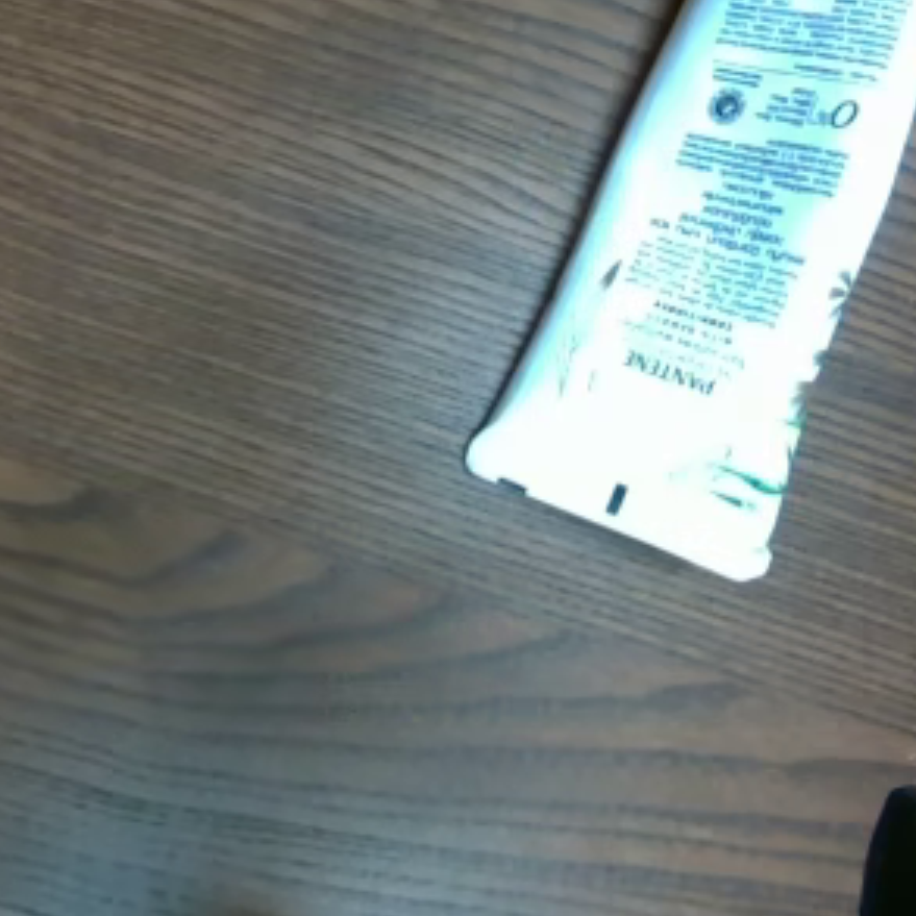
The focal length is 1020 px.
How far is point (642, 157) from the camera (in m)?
0.244
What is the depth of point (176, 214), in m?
0.266
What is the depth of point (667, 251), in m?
0.239
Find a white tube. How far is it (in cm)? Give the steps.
Location: (642, 432)
Opposite edges: (608, 169), (864, 253)
Size in the image = sqrt((864 - 608)^2 + (253 - 169)^2) = 269 px
True size ≈ 6.1 cm
Distance = focal length * true size / size in the image = 1020 * 6.1 / 269 = 23.1 cm
